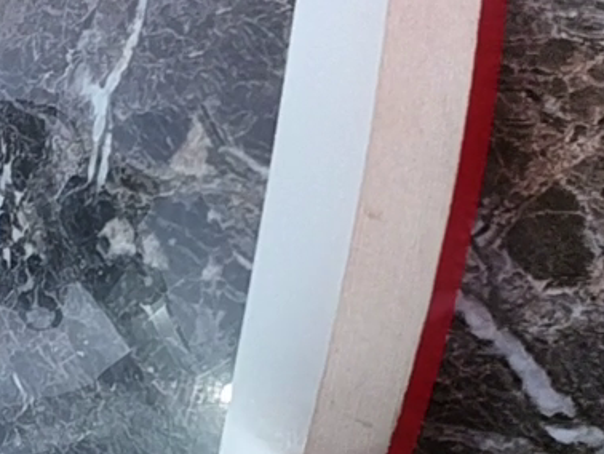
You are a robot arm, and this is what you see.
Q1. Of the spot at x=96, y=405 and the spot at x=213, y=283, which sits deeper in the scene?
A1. the spot at x=96, y=405

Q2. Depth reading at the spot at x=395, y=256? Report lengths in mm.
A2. approx. 95 mm

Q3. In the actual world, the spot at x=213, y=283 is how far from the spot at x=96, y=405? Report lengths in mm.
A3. approx. 64 mm

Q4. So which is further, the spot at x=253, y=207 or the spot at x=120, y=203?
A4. the spot at x=120, y=203

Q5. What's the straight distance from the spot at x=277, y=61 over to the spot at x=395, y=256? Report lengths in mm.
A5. approx. 53 mm

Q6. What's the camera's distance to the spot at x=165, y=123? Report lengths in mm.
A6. approx. 137 mm

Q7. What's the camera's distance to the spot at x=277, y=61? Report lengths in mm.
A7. approx. 120 mm

